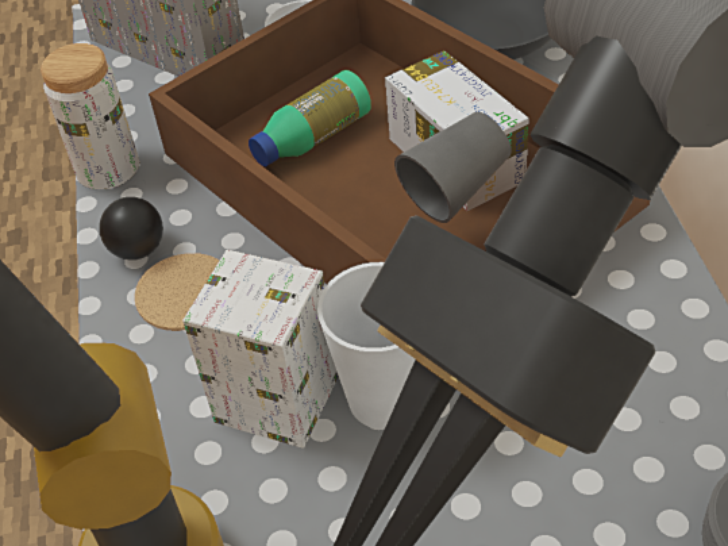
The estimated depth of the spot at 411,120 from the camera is 98.3 centimeters.
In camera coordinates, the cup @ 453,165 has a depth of 84.9 centimeters.
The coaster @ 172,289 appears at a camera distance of 93.0 centimeters.
